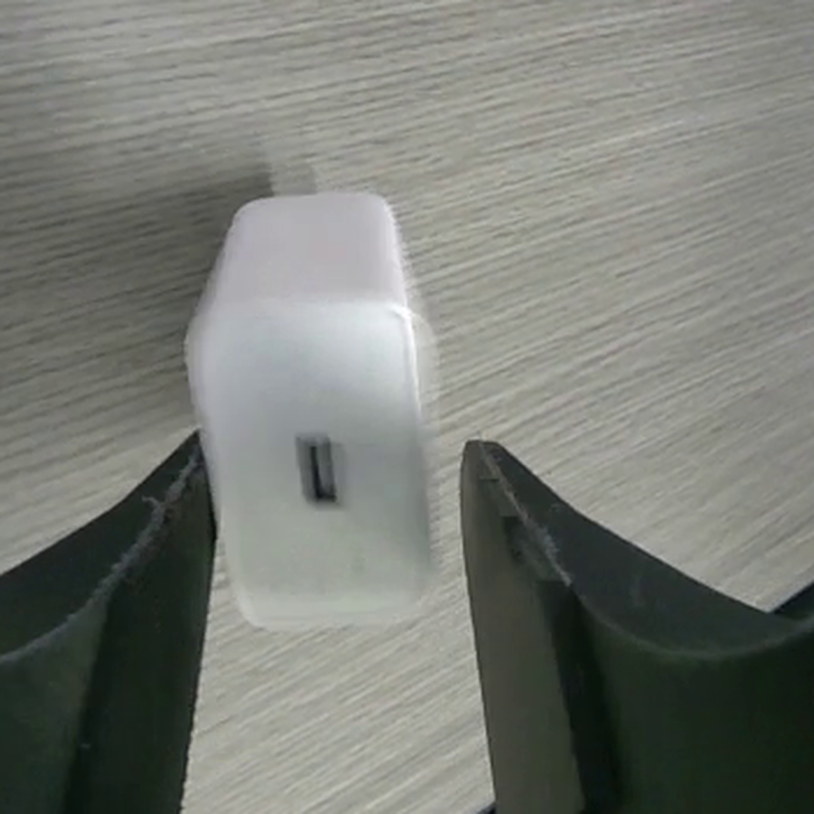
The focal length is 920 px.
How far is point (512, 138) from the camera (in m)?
0.219
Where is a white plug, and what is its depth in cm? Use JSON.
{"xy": [310, 345], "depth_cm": 12.4}
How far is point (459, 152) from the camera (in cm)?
21.1
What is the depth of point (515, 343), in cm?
23.8
